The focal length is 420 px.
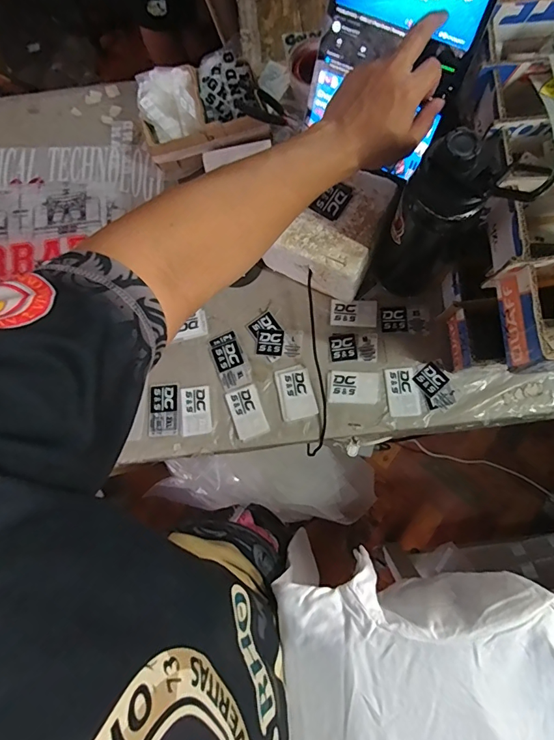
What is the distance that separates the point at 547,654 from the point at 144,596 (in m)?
0.38

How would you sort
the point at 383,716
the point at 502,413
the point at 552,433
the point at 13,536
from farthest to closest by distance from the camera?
the point at 552,433
the point at 502,413
the point at 383,716
the point at 13,536

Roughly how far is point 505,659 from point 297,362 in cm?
39.1

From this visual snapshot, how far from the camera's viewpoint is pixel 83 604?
0.20m

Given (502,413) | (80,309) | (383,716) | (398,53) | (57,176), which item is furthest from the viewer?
(57,176)

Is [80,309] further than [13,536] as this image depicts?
Yes

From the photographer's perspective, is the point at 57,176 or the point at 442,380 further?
the point at 57,176

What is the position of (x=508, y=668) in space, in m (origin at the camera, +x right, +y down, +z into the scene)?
(0.219, 0.277, 0.393)

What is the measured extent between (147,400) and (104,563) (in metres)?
0.39

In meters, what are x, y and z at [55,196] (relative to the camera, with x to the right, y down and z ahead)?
(-0.337, -0.270, 0.675)

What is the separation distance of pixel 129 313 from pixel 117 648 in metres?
0.17

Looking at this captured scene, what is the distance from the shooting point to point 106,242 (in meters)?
0.29

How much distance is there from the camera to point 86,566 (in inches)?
8.48

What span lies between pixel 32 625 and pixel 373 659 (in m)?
0.35

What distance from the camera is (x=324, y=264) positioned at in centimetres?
50.1

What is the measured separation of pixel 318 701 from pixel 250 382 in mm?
358

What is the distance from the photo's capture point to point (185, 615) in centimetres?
28.4

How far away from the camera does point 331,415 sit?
0.57 m

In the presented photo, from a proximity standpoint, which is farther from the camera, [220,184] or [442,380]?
[442,380]

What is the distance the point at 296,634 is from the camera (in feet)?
1.43

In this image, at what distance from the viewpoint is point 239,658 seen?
1.113 feet

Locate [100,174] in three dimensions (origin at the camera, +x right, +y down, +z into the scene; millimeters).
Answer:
(-271, -306, 675)

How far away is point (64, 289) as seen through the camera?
0.25 metres
